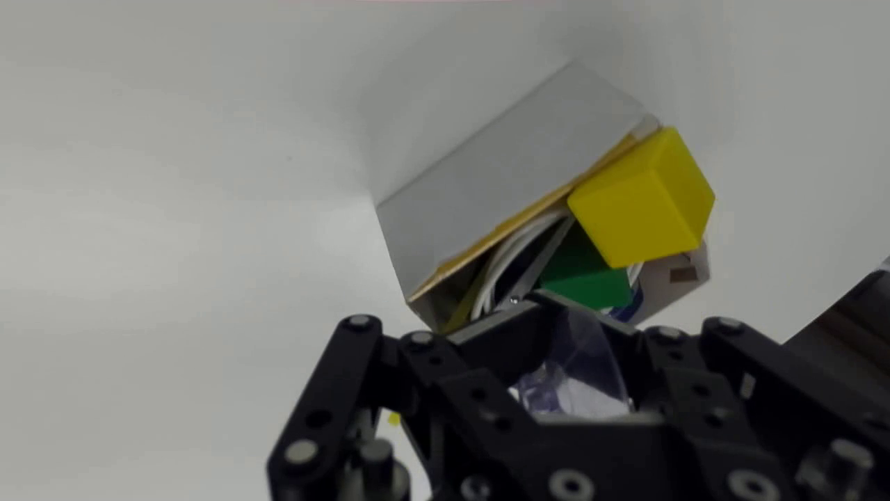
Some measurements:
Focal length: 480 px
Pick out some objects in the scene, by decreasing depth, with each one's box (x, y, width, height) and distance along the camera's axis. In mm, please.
1. gray cardboard box: [377, 62, 281, 262], 300 mm
2. green block: [541, 223, 91, 87], 296 mm
3. yellow cube: [568, 127, 147, 141], 229 mm

